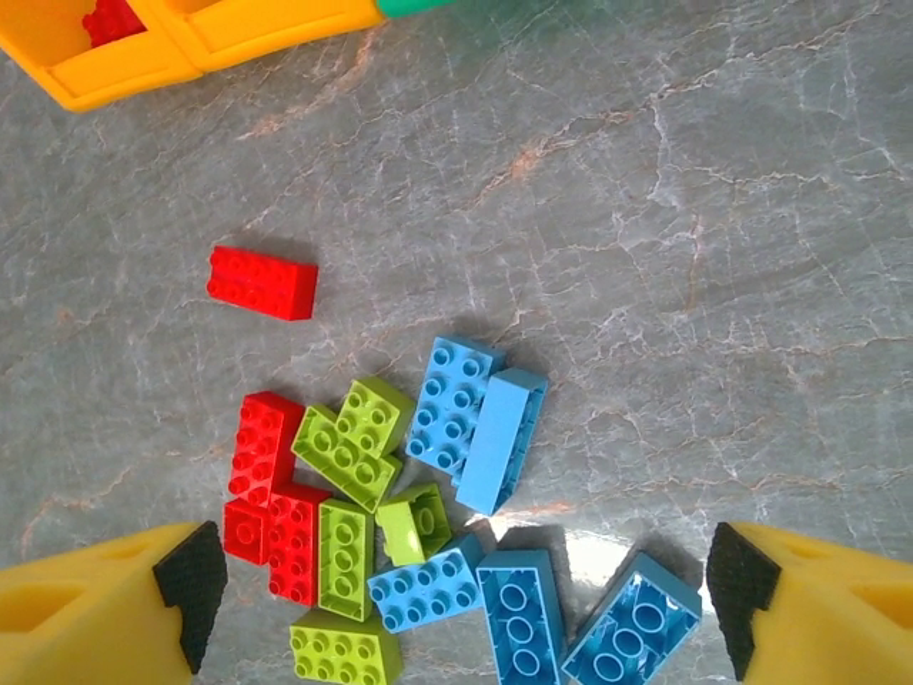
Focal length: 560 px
Query: A guess about which side of the blue lego at column 648, row 612 the light blue brick at column 461, row 364 is on turned out correct. Which side was guessed, right or left?
Result: left
Query: If the screen darkens row by row starting at the top, which of the light blue brick at column 461, row 364 or the blue lego at column 648, row 612 goes dark first?
Result: the light blue brick
